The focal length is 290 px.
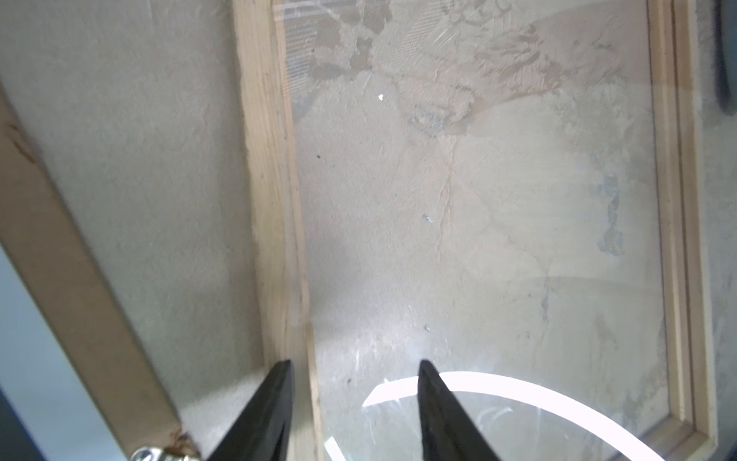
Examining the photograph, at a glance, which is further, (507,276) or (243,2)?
(507,276)

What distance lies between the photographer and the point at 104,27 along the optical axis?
3.53 inches

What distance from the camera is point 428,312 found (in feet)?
0.501

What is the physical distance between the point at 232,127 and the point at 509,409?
0.207 metres

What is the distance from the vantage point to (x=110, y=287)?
95 mm

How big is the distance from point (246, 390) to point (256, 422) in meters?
0.054

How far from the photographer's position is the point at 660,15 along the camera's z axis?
0.239 m

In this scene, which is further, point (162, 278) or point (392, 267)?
point (392, 267)

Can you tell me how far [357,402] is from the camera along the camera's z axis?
0.451 feet

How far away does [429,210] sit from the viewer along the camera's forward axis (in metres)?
0.150

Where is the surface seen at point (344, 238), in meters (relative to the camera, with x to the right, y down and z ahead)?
(-0.011, 0.003, 0.131)

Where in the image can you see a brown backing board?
(48, 254)

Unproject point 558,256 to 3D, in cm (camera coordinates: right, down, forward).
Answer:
(12.5, 1.5, 19.6)

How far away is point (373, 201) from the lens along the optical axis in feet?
0.447

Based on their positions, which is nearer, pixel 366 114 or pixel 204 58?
pixel 204 58

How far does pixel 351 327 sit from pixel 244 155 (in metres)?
0.085

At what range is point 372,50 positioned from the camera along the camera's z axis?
0.132 m

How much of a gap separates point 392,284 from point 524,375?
0.362 ft
